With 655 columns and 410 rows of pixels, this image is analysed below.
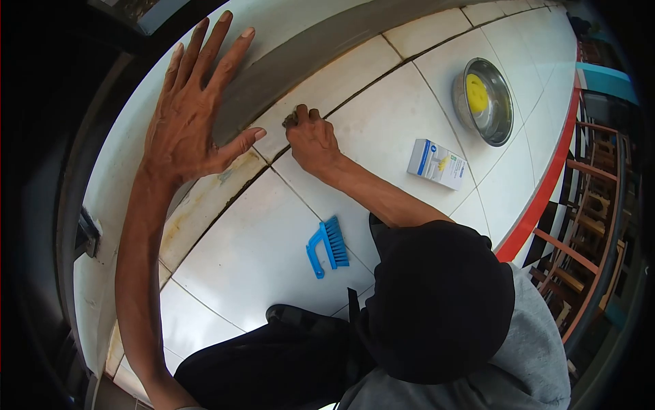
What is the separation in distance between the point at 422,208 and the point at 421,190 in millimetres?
194

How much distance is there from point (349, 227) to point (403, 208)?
0.586 ft

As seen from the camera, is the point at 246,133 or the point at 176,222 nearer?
the point at 246,133

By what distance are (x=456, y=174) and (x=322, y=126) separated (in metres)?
0.345

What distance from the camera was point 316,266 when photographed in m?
0.468

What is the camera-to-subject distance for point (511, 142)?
1.639 ft

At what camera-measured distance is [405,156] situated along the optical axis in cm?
43.9

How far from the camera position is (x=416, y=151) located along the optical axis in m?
0.439

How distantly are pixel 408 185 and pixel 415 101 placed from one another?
7.79 inches

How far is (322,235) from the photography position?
0.440 m

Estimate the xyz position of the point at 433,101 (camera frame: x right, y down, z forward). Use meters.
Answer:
(0.240, -0.262, 0.413)

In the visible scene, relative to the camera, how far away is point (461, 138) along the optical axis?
1.508 feet

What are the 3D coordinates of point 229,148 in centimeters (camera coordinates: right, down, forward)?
(-10.4, -6.2, 18.5)

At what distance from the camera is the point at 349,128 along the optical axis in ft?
1.311

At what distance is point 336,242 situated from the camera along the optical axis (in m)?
0.449

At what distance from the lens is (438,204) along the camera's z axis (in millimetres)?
491

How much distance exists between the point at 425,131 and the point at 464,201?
242 millimetres

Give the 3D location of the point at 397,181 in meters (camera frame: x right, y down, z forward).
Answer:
(0.142, -0.065, 0.451)

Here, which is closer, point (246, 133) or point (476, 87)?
point (246, 133)

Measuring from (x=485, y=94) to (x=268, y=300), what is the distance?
0.764 m
